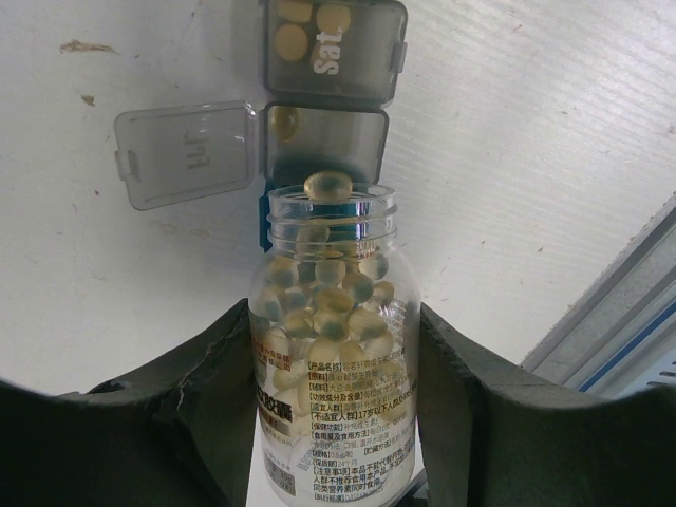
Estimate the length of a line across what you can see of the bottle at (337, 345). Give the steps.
Physical size ≈ 4.6 cm
Endpoints: (254, 345), (417, 345)
Size in pixels = 417 − 254 = 163 px
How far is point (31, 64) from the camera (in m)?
0.128
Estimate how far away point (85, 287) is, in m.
0.182
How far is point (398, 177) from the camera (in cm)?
16.2
